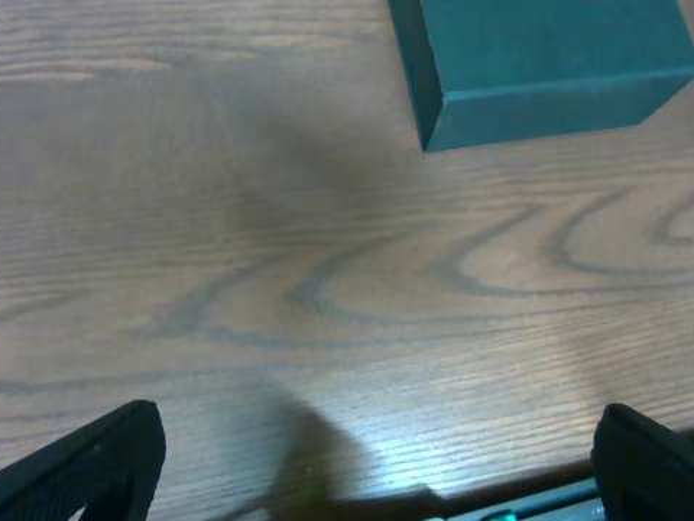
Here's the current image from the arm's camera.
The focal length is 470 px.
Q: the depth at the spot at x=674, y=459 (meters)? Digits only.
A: 0.067
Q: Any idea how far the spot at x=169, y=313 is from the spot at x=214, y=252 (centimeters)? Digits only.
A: 5.5
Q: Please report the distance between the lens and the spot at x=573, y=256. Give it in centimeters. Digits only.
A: 37.7
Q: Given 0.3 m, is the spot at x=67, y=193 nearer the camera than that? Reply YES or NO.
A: NO
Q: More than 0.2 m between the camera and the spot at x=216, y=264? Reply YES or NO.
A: YES
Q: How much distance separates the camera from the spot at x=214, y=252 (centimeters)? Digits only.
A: 36.7
